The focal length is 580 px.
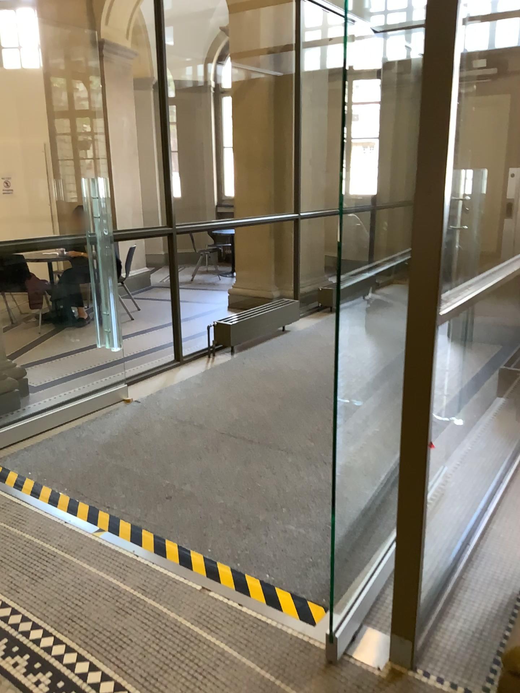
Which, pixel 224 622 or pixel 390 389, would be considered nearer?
pixel 224 622

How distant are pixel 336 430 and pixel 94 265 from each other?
1.96 meters

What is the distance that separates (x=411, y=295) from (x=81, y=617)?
1.62m

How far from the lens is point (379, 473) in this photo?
3082 millimetres

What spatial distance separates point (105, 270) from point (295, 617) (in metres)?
2.59

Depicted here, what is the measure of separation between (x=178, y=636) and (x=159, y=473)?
118cm

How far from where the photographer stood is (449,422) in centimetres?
371

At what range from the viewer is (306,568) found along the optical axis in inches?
91.7

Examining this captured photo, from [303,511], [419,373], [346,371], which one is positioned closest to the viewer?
[419,373]

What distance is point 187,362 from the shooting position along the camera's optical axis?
494cm

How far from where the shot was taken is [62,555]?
96.0 inches

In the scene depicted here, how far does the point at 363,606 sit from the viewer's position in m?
2.07

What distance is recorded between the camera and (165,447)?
341 centimetres

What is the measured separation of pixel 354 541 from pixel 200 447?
1204mm

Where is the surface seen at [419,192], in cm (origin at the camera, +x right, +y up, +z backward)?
(40, 38, -145)

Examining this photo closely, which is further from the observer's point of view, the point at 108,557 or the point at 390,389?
the point at 390,389

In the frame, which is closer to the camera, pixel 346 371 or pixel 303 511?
pixel 303 511

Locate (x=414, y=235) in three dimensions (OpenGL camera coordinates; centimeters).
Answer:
(39, 28, -149)

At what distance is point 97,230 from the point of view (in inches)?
150

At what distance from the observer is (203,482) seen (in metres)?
3.01

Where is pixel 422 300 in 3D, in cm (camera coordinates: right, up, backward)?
(43, 12, -153)

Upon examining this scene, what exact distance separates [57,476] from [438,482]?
201cm

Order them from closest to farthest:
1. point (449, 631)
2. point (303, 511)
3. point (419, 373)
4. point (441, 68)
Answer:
point (441, 68) < point (419, 373) < point (449, 631) < point (303, 511)
